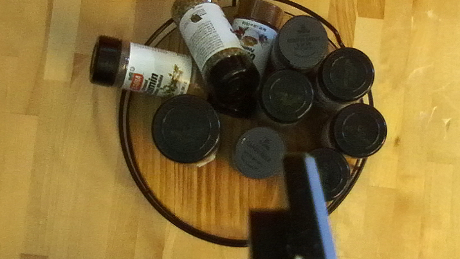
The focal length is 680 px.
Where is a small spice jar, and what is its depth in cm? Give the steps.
Position in the image: (183, 124)
Endpoints: (151, 123), (219, 134)
Size in the image = √((219 - 151)² + (134 - 123)²) = 69 px
Physical size ≈ 5.4 cm
Distance = focal length × physical size / size in the image = 680 × 5.4 / 69 = 53.2 cm
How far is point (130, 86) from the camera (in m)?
0.60
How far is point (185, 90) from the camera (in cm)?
61.3
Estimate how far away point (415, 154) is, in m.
0.68
